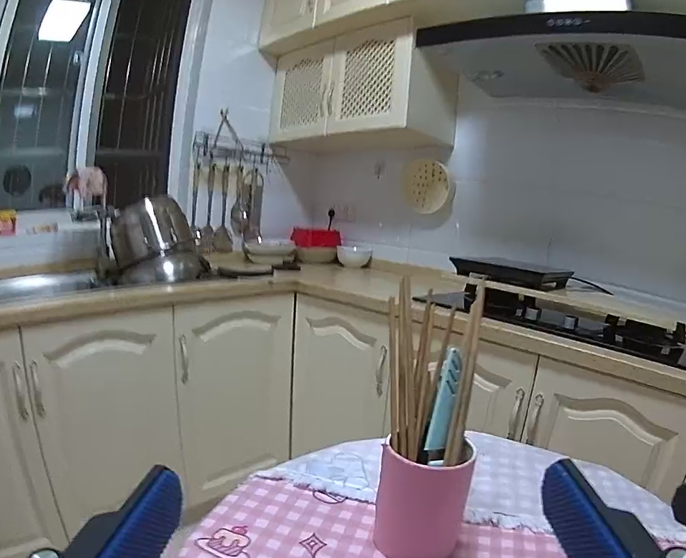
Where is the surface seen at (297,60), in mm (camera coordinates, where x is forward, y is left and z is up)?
(1793, 208, 983)

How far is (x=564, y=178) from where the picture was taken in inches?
53.20

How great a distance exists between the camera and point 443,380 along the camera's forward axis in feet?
1.281

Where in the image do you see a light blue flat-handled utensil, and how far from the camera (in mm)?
(445,400), 385 mm

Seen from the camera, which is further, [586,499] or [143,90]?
[143,90]

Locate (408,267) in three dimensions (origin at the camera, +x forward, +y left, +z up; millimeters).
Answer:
(1800, -266, 48)

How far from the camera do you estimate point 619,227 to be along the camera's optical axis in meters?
1.226

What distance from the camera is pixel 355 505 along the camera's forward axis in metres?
0.422

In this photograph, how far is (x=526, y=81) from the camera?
1299mm

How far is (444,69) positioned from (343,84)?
15.45 inches

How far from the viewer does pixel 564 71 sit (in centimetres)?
112.6

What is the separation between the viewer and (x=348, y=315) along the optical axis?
1.282 meters

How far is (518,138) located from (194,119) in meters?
1.259

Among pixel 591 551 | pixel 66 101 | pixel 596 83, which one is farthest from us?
pixel 66 101

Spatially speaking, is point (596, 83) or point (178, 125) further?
point (178, 125)

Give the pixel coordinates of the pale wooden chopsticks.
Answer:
(414,365)

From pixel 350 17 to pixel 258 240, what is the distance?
3.376 ft

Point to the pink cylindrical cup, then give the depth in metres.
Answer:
(422, 501), 0.321 metres

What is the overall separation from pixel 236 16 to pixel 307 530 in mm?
1996

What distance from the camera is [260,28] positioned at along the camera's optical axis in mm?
1788
